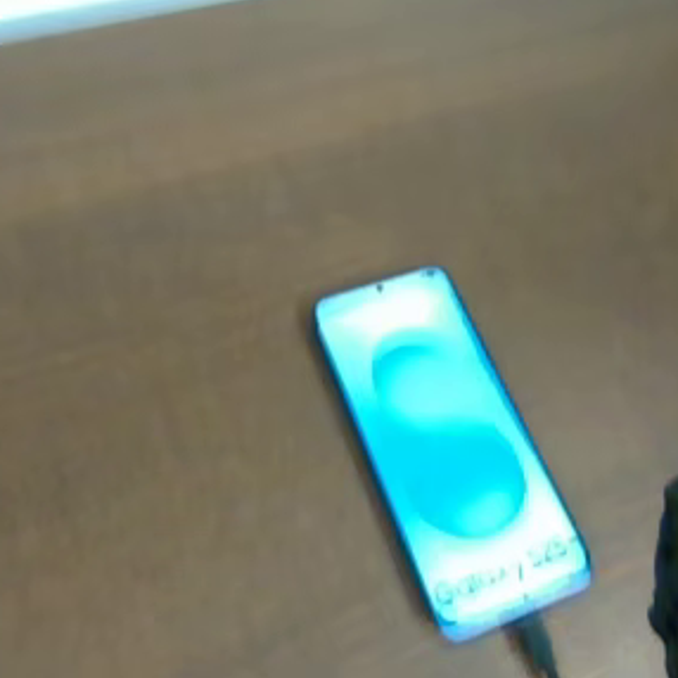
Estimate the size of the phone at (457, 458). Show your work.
Actual size ≈ 16.5 cm
Edge pixels: (383, 281), (523, 615)
Size in the image = sqrt((523 - 383)^2 + (615 - 281)^2) = 362 px
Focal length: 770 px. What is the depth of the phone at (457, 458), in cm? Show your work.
Depth = focal length * actual size / size in the image = 770 * 16.5 / 362 = 35.1 cm
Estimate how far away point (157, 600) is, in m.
0.316
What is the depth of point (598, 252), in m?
0.432
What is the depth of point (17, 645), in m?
0.302
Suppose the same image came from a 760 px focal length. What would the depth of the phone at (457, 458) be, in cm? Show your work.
Depth = focal length * actual size / size in the image = 760 * 16.5 / 362 = 34.6 cm
